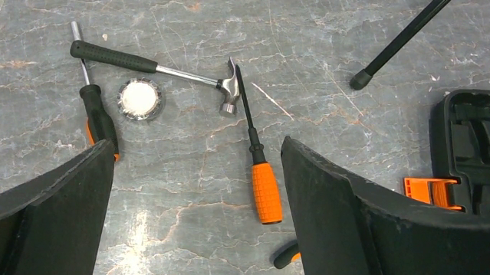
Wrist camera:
To crop this photo so the hammer at (156, 67) is cut out but the loose screwdriver at (260, 168) stays in, which side should be trimmed: left or right?
1: right
2: left
Answer: 2: left
If the small round silver disc at (139, 98) stays put and the loose screwdriver at (260, 168) is nudged sideways toward it, is the loose screwdriver at (260, 168) nudged left or right?
1: left
2: right
Answer: 1: left
Is the statement 'the black-handled driver at (95, 109) is to the left of the gripper, as the camera sees it' true or false?
1: false
2: true
Answer: 2: true
